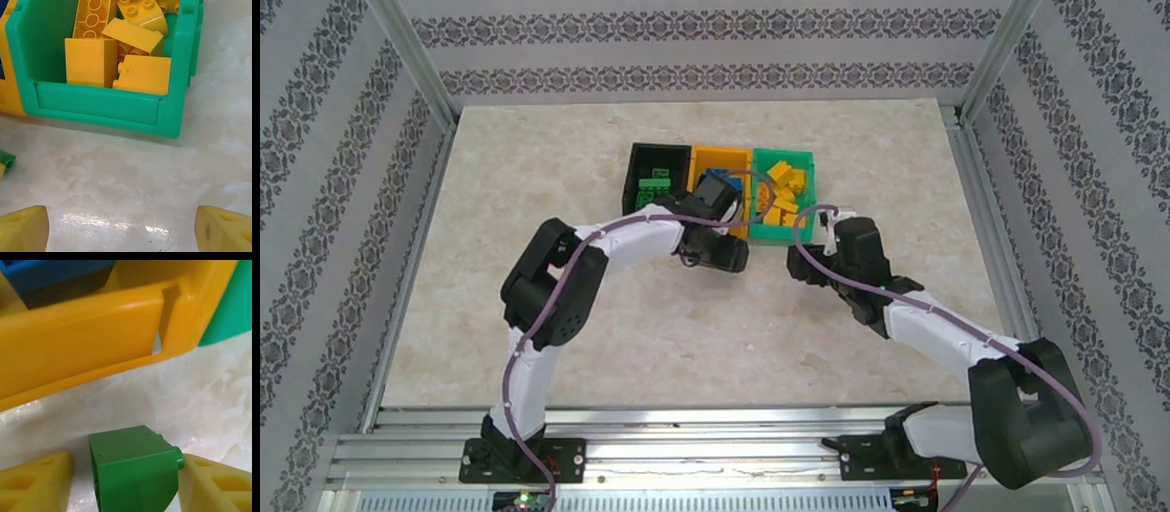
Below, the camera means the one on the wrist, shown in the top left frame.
In its own frame, the gripper should go toward the green bin at <102, 108> by 13 millimeters to the left and 10 millimeters up.
Along the gripper's pointing direction, the green bin at <102, 108> lies ahead of the fingertips by 89 millimeters.
